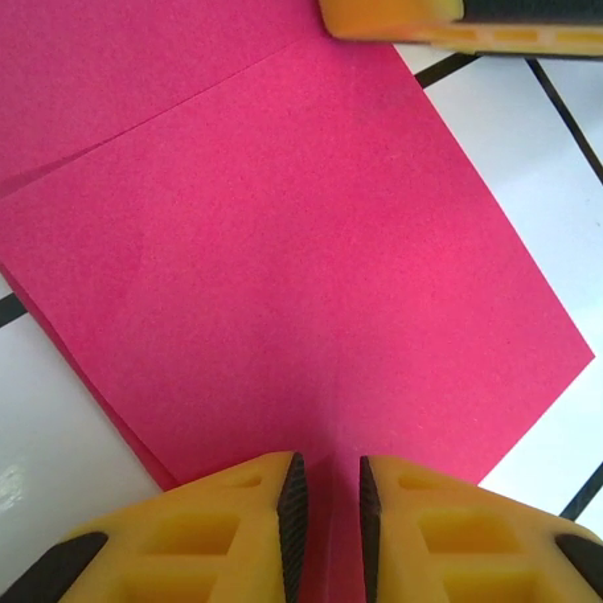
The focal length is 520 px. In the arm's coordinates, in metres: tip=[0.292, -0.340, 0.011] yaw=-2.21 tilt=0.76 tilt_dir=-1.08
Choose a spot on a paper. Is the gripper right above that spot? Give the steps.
Paper: pixel (282, 266)
Where the gripper would land: (321, 475)
Gap right in the image ≈ -0.008 m
Gap up in the image ≈ 0.040 m
Image right, in the arm's axes = (cos(yaw), sin(yaw)) = (cos(-2.21), sin(-2.21)) = (-0.597, -0.803)
Image up, in the arm's axes = (-sin(yaw), cos(yaw)) = (0.803, -0.597)
Move = gap right · image right + gap up · image up = -0.008 · (-0.597, -0.803) + 0.040 · (0.803, -0.597) = (0.037, -0.017) m
New position = tip + move = (0.292, -0.340) + (0.037, -0.017) = (0.329, -0.357) m
Distance to move = √(0.037² + (-0.017)²) = 0.041 m
Lined up (within 0.02 m)? 0.041 ≥ 0.02, so no
